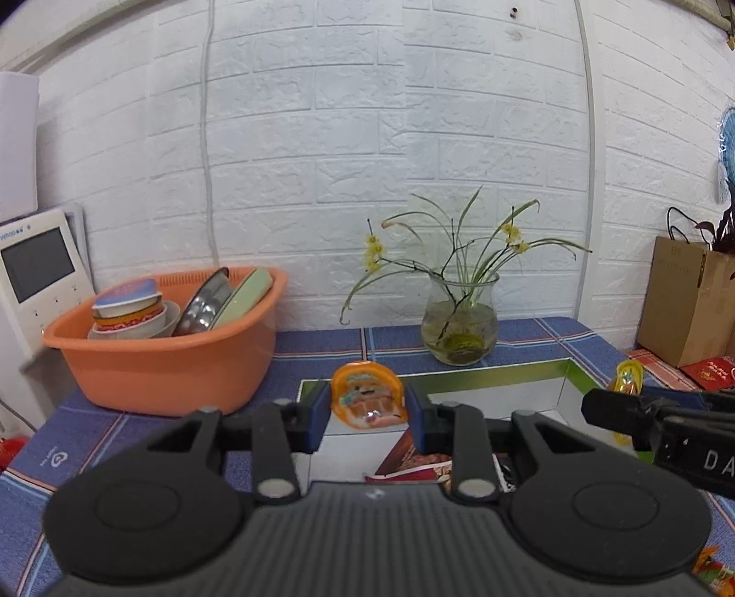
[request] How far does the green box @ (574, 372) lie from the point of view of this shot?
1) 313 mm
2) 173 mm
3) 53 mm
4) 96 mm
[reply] 1
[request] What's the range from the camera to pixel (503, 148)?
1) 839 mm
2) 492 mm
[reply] 2
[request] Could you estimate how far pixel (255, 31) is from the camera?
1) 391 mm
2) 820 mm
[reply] 1
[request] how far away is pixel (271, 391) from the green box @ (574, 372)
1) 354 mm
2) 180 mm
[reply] 1
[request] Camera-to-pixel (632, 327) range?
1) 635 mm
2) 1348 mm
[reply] 1
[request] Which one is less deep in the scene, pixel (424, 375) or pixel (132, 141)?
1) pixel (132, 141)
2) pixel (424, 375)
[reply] 2
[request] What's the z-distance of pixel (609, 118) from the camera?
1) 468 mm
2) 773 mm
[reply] 1
